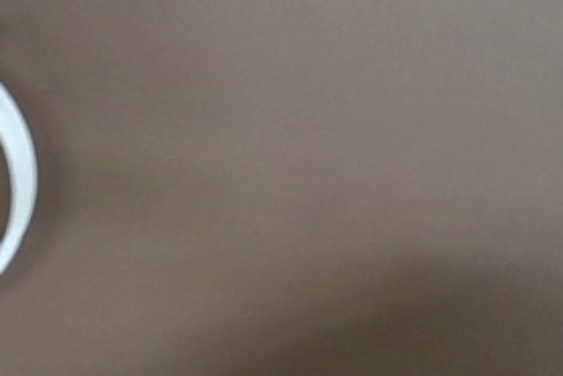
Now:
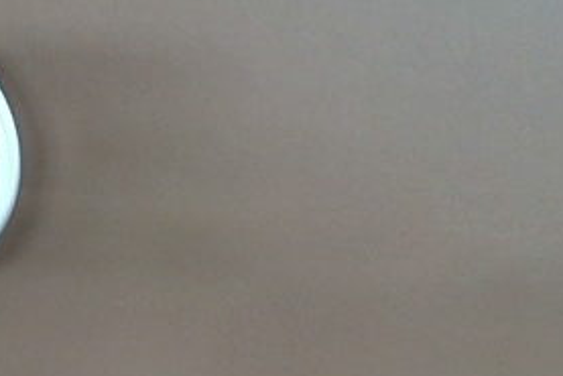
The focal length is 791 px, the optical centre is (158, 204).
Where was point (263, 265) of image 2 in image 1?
[275, 292]
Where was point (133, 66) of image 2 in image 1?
[156, 93]
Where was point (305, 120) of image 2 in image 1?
[326, 154]
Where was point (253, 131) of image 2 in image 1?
[273, 162]
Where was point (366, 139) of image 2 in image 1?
[385, 174]
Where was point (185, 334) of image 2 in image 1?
[194, 356]
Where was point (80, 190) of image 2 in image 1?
[96, 213]
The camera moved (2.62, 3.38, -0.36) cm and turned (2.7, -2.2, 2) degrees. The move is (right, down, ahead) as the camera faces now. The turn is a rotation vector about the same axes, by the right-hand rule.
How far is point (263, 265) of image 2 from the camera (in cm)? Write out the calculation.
Same point in image 1: (275, 292)
Lens distortion: small
Without the rotation = (275, 292) rotated by (-2.7, 2.2, -2) degrees = (311, 326)
Parallax in y = 326 - 265 = 61 px
Pixels from centre = 326 - 204 = 122 px
Depth = (focal length · move down - pixels from centre · move ahead) / parallax = (791 · 3.38 - 122 · (-0.36)) / 61 = (2673.58 - (-43.92)) / 61 = 2717.5 / 61 = 44.5 cm
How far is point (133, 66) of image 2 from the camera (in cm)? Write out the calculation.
Same point in image 1: (156, 93)
Lens distortion: small
Without the rotation = (156, 93) rotated by (-2.7, 2.2, -2) degrees = (183, 130)
Parallax in y = 130 - 66 = 64 px
Pixels from centre = 130 - 204 = -74 px
Depth = (focal length · move down - pixels from centre · move ahead) / parallax = (791 · 3.38 - (-74) · (-0.36)) / 64 = (2673.58 - 26.64) / 64 = 2646.94 / 64 = 41.4 cm
